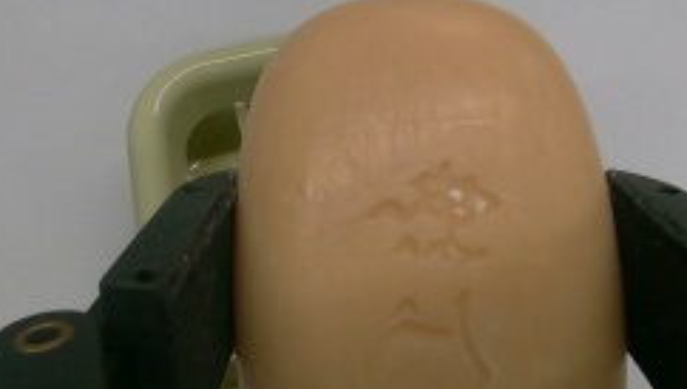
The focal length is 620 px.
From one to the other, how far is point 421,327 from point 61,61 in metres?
0.149

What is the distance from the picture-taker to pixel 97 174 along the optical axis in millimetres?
167

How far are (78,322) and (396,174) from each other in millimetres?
41

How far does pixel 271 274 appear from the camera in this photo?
0.262ft

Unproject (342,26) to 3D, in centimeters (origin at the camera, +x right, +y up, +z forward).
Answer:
(0.0, 2.5, 9.0)

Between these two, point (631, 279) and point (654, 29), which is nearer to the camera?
point (631, 279)

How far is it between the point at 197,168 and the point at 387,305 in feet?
0.302

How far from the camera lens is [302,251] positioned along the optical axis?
78mm

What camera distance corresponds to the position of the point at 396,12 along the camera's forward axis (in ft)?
0.295

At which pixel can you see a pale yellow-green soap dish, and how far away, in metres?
(183, 123), 0.144 metres

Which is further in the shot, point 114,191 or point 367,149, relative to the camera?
point 114,191

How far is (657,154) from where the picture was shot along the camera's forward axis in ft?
0.549

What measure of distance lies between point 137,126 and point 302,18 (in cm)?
6.8

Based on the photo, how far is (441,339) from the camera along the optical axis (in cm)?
7.5

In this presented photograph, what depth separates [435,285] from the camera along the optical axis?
0.247 feet

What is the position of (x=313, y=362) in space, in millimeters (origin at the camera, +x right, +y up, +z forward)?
(-4, -21, 76)

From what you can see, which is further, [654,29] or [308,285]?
[654,29]

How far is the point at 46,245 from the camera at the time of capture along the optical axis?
0.160 m
